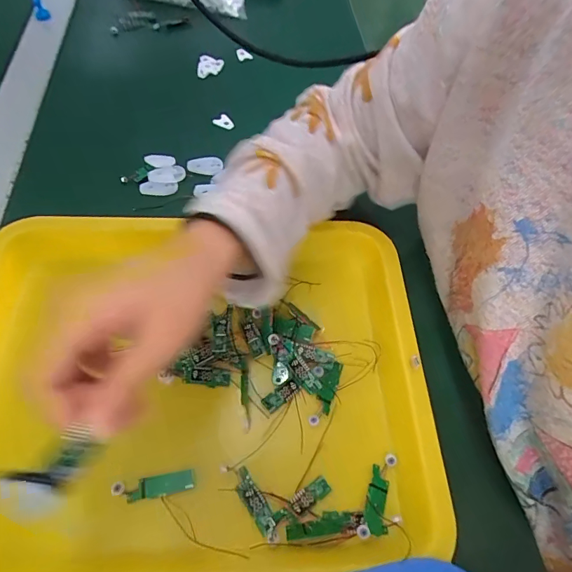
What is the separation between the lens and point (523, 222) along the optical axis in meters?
0.220

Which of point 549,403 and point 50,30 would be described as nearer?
point 549,403

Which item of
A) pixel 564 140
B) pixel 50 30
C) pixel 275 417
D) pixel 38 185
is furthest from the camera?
pixel 38 185

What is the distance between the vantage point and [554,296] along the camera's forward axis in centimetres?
21.7

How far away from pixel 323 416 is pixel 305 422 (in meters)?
0.014

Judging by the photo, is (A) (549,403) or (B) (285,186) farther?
(B) (285,186)

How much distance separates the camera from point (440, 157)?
0.270 meters

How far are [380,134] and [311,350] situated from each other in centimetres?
16.4

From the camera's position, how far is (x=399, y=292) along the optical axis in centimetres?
32.9

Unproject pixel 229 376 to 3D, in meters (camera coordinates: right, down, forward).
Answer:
(-0.042, 0.068, 0.306)

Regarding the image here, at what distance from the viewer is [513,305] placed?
23.6 cm

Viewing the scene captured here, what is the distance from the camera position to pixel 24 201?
0.750 m

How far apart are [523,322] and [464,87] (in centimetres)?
13.9

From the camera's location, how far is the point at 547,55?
0.621 ft

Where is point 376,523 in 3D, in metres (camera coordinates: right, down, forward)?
(0.058, 0.151, 0.259)

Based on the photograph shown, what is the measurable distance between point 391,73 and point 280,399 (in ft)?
0.776

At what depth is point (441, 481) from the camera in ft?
0.840

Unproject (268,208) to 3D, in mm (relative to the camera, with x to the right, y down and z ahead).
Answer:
(-11, -49, 255)

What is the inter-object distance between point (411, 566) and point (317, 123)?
0.965 feet

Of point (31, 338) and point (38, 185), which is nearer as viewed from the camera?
point (31, 338)

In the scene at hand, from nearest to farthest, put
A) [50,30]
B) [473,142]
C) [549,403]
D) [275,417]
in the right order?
1. [549,403]
2. [473,142]
3. [275,417]
4. [50,30]

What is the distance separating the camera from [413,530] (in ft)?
0.819

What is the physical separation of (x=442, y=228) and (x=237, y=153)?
164 millimetres
